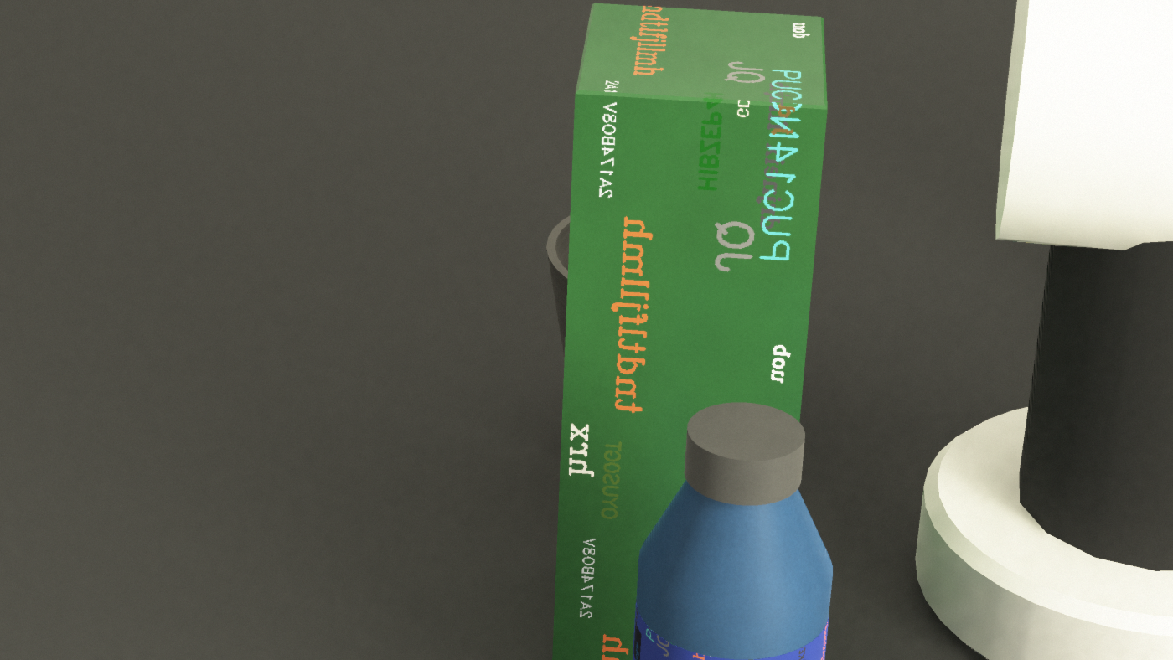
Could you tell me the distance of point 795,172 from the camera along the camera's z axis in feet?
2.259

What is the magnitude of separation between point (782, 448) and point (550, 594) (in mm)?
191

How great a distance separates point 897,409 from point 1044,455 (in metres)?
0.147

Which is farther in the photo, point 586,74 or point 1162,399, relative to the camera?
point 1162,399

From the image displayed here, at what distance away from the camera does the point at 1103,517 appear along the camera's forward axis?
775mm

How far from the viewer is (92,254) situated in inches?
40.18

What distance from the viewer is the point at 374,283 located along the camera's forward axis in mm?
1007

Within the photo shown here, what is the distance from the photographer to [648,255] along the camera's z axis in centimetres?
70.3

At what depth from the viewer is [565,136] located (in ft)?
3.759

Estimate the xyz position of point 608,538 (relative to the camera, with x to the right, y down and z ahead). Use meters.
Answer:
(0.006, 0.061, 0.745)

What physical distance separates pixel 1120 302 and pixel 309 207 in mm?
423

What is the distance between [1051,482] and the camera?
2.583 feet

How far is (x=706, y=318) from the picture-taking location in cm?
71.0

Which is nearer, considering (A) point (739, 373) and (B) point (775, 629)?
(B) point (775, 629)

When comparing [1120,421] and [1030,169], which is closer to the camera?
[1030,169]

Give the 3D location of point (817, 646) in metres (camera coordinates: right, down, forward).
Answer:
(0.060, 0.082, 0.665)

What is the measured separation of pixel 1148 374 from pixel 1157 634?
0.251 feet
